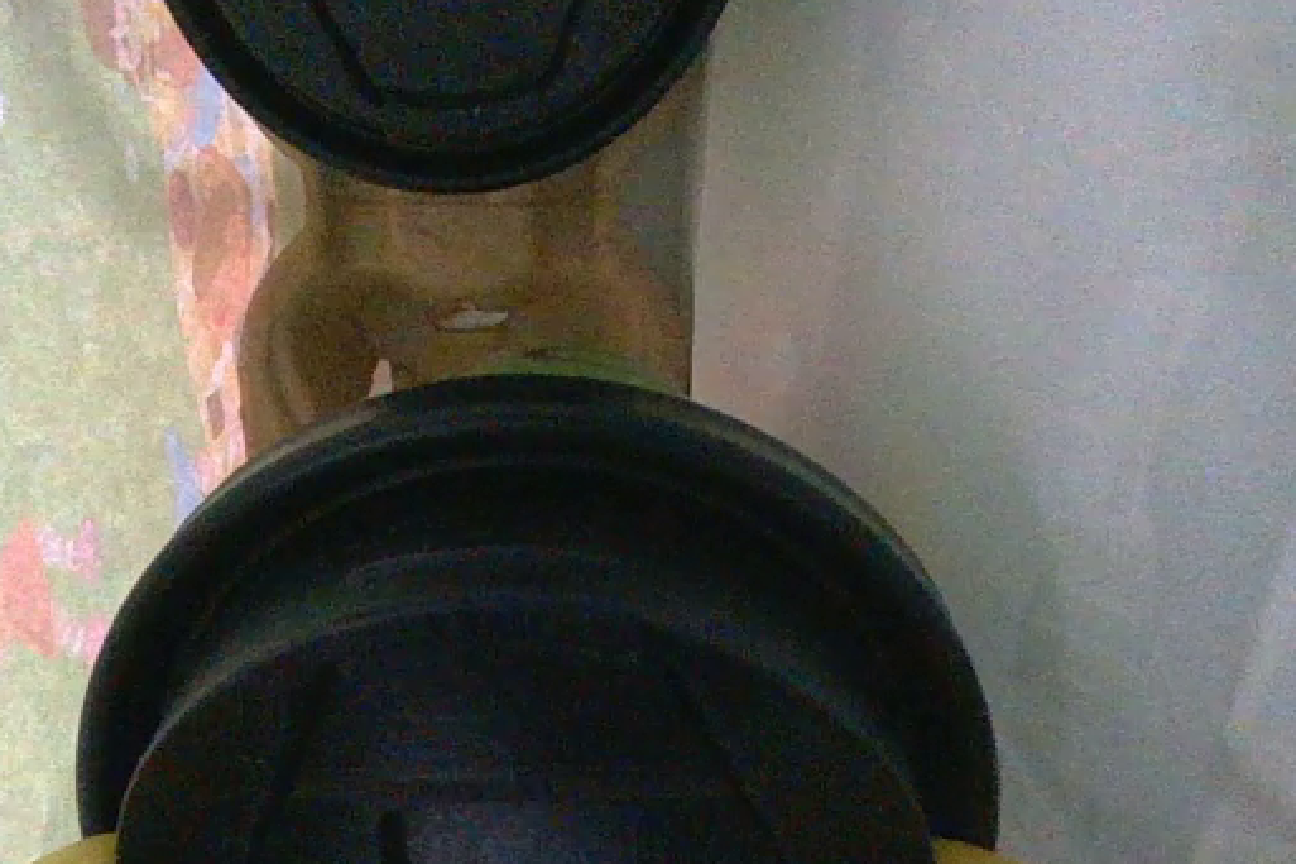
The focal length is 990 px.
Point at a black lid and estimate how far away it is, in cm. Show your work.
Pixel: (425, 54)
Edges: (200, 55), (696, 55)
Size in the image = 696 - 200 = 496 px
Actual size ≈ 7.1 cm
Depth = focal length * actual size / size in the image = 990 * 7.1 / 496 = 14.2 cm
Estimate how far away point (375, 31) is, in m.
0.134
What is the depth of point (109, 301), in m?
0.167
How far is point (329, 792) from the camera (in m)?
0.072
